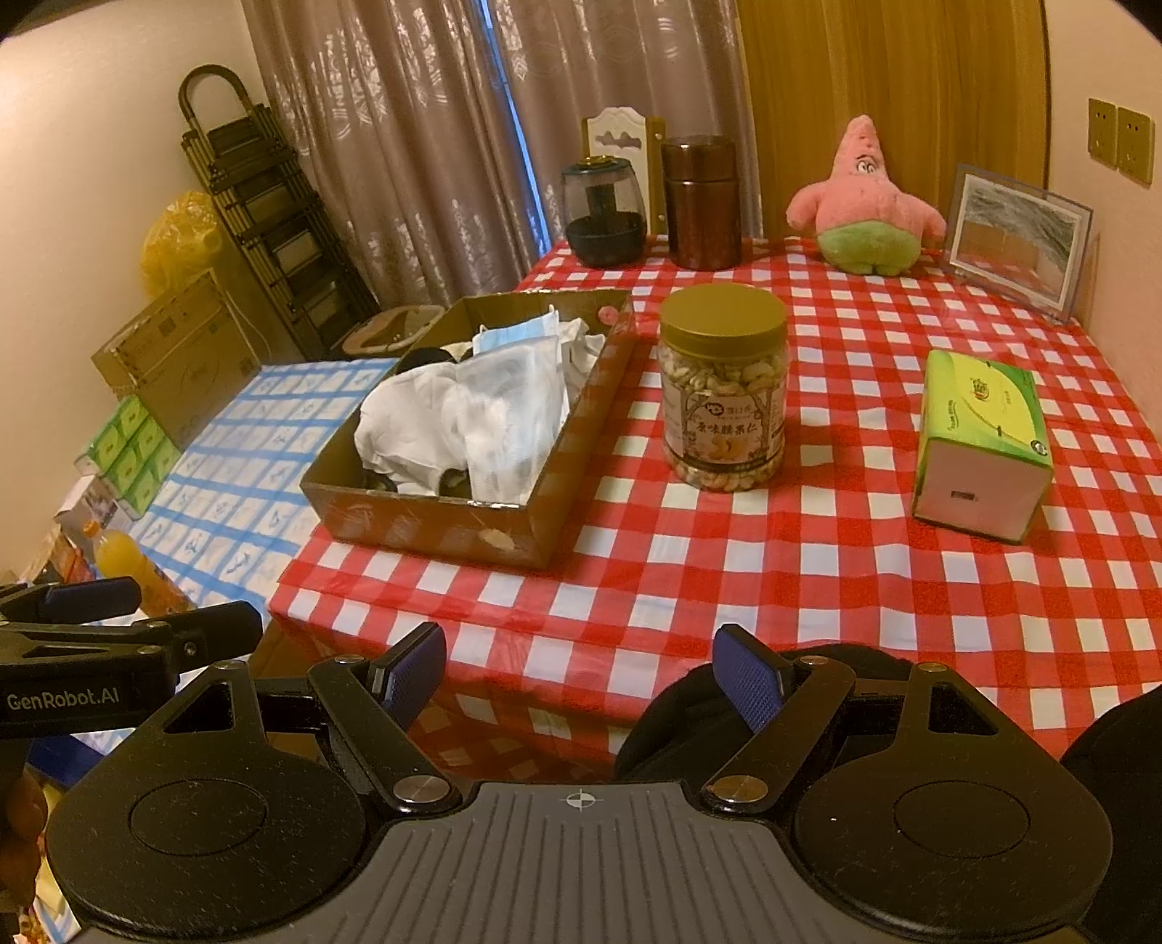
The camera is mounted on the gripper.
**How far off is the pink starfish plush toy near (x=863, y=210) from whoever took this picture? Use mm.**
about 564 millimetres

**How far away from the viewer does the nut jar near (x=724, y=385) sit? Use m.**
about 0.348 metres

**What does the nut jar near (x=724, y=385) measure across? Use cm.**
about 9.1 centimetres

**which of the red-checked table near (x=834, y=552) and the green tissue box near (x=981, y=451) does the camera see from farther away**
the red-checked table

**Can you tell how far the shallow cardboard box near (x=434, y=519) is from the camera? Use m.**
about 0.374 metres

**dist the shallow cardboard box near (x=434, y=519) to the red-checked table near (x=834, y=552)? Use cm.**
about 28.0 centimetres

